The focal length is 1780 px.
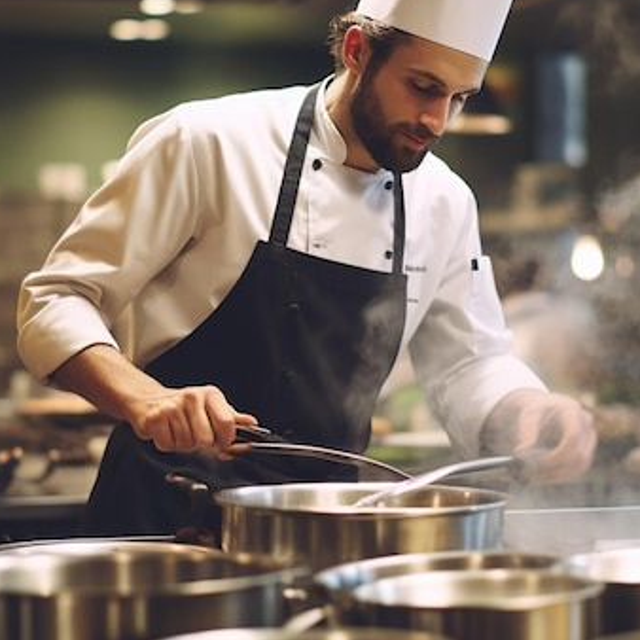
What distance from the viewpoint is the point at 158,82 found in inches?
348

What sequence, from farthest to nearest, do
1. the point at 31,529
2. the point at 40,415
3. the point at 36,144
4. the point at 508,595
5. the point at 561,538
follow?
1. the point at 36,144
2. the point at 40,415
3. the point at 31,529
4. the point at 561,538
5. the point at 508,595

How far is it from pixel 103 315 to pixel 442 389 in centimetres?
68

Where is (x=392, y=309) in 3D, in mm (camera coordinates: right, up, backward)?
(124, 18, -3027)

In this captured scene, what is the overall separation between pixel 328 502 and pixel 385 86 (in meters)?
0.98

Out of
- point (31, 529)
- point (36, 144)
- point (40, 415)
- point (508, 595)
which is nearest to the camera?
point (508, 595)

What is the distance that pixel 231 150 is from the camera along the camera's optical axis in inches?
117

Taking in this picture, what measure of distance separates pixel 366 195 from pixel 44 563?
1.42 meters

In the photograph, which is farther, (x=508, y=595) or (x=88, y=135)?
(x=88, y=135)

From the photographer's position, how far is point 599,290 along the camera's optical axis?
8199 mm

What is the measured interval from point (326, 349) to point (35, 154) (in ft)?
19.4

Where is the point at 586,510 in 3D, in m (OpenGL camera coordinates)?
(0.42, -0.30, -2.81)

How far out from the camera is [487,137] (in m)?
9.49

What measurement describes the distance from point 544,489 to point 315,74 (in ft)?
19.5

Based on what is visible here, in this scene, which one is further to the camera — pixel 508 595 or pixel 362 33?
pixel 362 33

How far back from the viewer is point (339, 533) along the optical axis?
6.05 feet

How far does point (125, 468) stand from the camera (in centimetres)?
284

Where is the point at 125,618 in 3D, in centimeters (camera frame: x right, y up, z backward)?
(-16, -25, -150)

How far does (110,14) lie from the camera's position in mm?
7869

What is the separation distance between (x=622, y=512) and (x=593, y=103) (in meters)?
6.70

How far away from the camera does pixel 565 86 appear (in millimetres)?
9419

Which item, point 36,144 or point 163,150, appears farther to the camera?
point 36,144

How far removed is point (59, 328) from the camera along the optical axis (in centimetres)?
269
